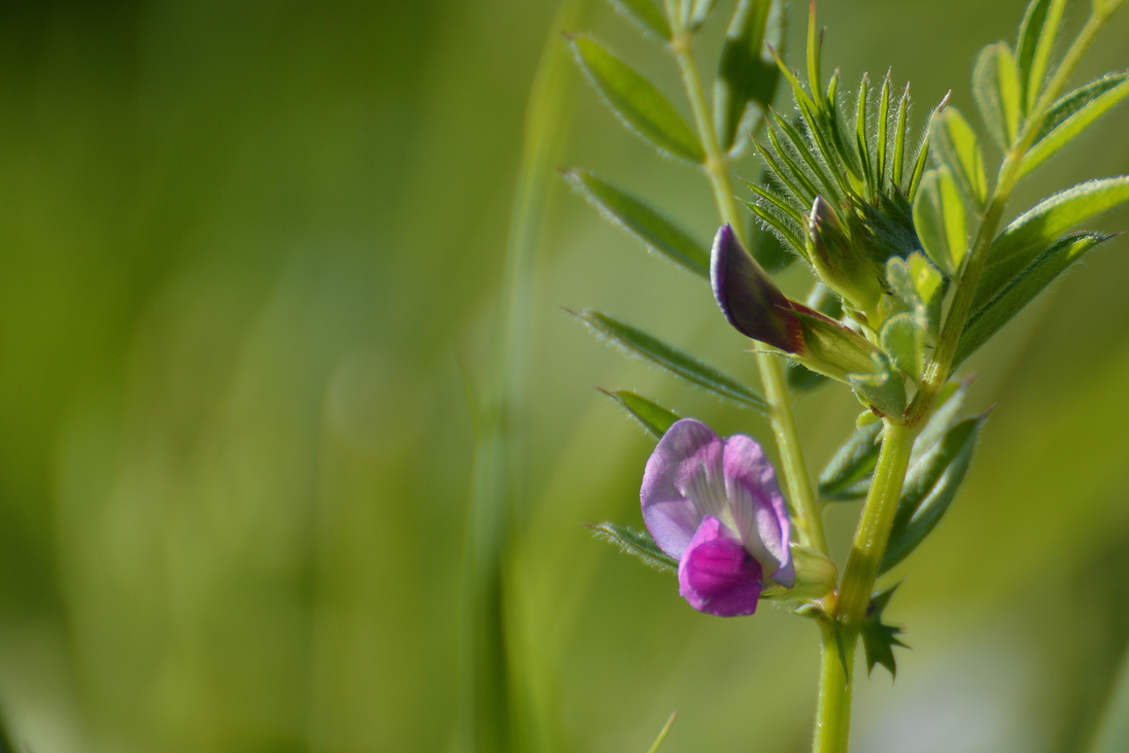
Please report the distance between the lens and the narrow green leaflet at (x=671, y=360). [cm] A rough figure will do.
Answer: 14 centimeters
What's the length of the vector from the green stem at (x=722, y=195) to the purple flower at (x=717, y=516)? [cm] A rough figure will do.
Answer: 4 centimeters
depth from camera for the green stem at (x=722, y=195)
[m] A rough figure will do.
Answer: 0.15 meters
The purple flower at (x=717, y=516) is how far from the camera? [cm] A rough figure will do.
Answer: 12 centimeters
